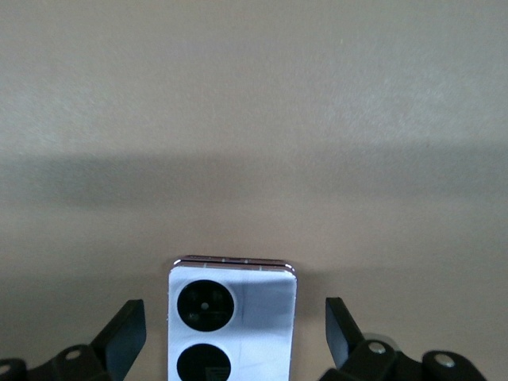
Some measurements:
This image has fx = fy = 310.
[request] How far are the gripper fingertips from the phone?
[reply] Approx. 1.2 cm
